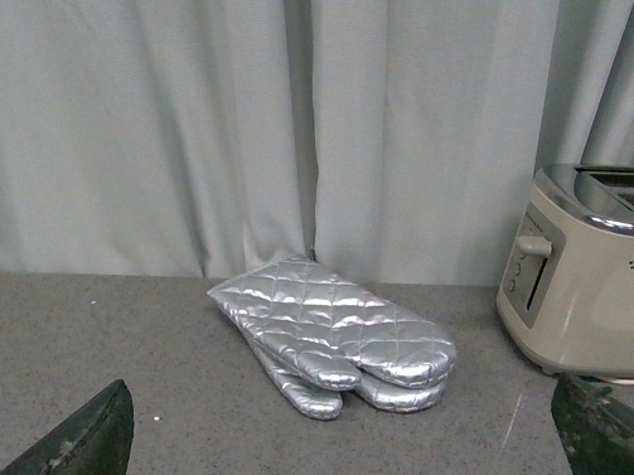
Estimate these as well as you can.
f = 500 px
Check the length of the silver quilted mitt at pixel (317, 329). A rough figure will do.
28 cm
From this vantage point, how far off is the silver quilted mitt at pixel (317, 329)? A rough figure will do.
55 cm
